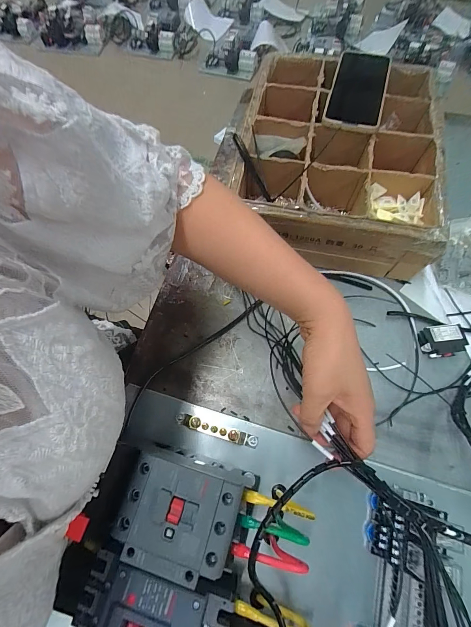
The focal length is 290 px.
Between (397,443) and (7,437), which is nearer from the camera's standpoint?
(7,437)

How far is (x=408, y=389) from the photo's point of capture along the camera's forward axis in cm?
37.5

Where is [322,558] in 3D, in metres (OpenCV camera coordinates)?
(0.092, 0.260, 0.308)

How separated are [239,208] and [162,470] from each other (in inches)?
9.33

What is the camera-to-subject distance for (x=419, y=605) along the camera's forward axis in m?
0.252

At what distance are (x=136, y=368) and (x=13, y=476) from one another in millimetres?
258

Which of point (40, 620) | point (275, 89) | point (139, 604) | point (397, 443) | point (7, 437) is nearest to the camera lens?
point (7, 437)

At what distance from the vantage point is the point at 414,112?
45.2 cm

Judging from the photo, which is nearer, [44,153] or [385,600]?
[44,153]

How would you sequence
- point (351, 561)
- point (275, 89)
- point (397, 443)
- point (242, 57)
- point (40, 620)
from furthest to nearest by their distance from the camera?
1. point (242, 57)
2. point (275, 89)
3. point (397, 443)
4. point (351, 561)
5. point (40, 620)

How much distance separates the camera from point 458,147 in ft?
1.757

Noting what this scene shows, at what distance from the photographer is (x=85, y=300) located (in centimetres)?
22.1

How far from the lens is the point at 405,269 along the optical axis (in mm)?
412

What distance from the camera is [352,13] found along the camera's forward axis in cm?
193.0

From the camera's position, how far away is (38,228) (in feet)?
0.544

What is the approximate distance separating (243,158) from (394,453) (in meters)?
0.426

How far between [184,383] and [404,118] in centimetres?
52.7

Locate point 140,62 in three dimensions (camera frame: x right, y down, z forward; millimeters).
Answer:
(-589, -1561, 1808)

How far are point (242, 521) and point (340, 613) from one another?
0.512 ft

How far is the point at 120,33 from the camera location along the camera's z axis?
181.8 centimetres

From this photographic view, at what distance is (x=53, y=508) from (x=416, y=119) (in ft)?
2.102

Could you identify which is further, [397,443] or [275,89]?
[275,89]

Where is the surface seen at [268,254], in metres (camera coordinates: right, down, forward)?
(0.030, -0.054, 0.269)
